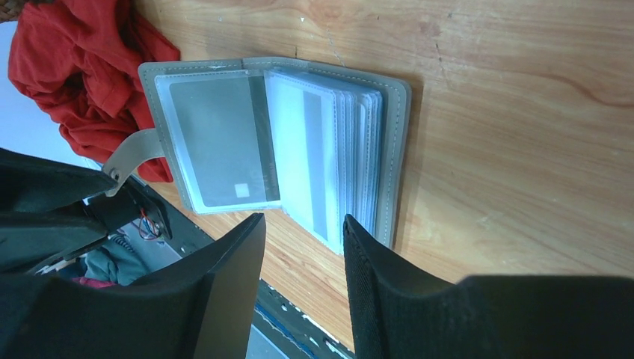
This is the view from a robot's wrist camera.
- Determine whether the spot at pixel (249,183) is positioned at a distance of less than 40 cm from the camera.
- Yes.
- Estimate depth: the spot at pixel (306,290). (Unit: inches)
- 11.1 in.
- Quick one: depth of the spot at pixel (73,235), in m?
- 0.149 m.
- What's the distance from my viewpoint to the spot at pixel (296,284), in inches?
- 11.4 in.
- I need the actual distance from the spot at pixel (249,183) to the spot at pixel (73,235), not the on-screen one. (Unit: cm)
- 9.5 cm.
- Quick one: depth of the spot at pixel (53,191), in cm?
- 16.6 cm.
